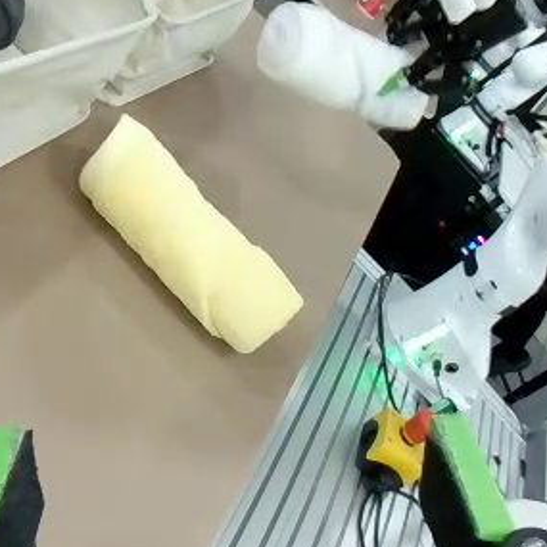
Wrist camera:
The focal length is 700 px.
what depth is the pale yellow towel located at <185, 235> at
Estimated at 560 millimeters.
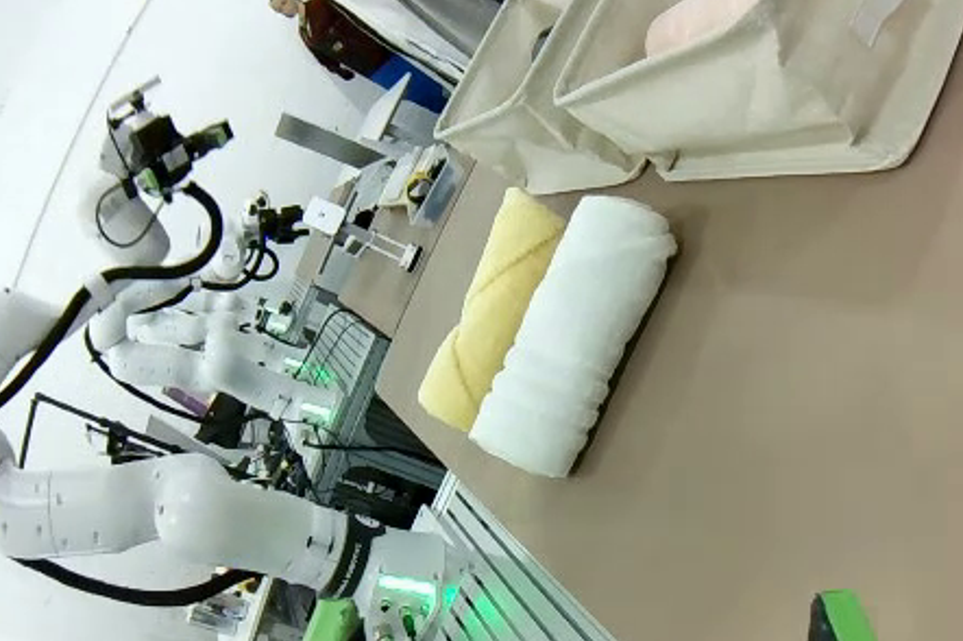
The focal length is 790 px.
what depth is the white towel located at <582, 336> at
Estimated at 551 millimeters.
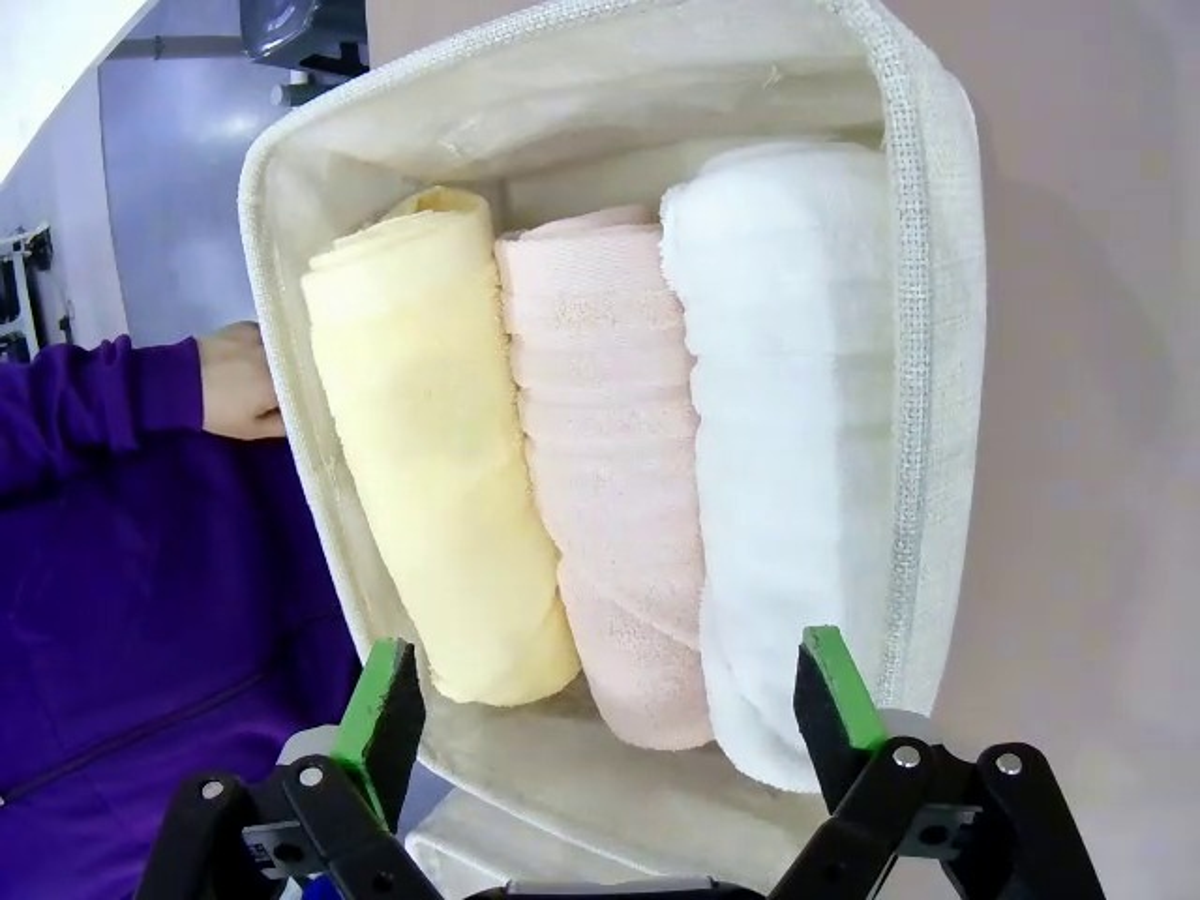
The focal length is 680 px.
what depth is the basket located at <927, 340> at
Estimated at 117 millimeters.
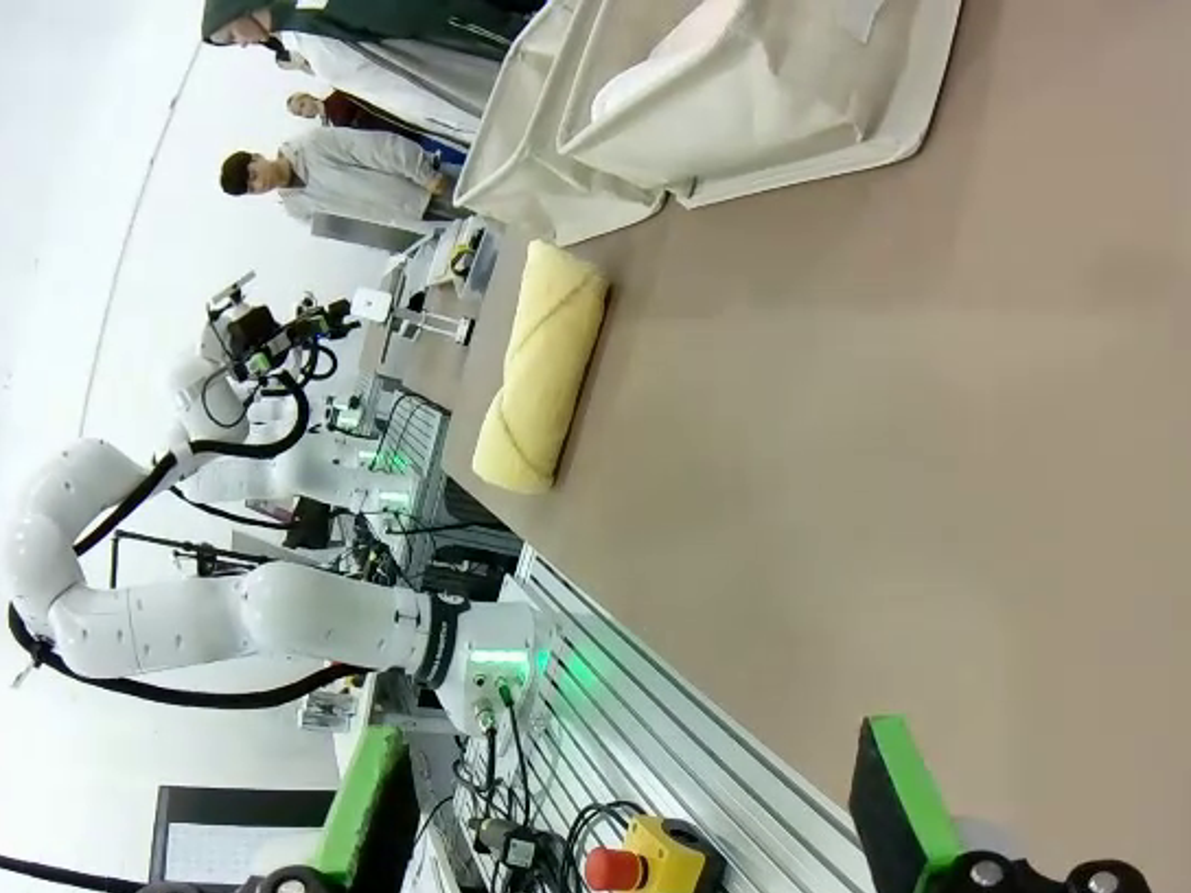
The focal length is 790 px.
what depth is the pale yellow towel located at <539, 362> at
Estimated at 680 millimeters.
